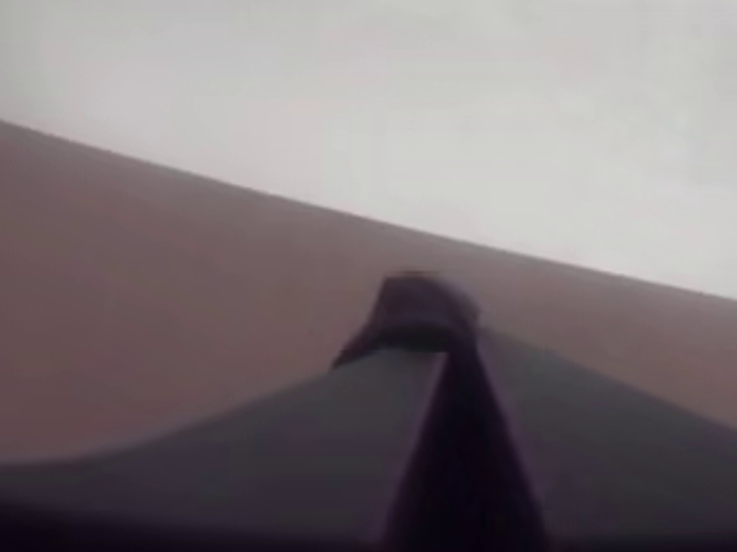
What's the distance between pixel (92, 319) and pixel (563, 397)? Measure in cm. Around 34.2cm
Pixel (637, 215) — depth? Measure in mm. Around 498mm
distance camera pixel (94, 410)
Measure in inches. Around 13.5in
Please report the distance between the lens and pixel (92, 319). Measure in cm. Around 38.1cm
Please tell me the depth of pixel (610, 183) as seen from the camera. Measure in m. Around 0.492m
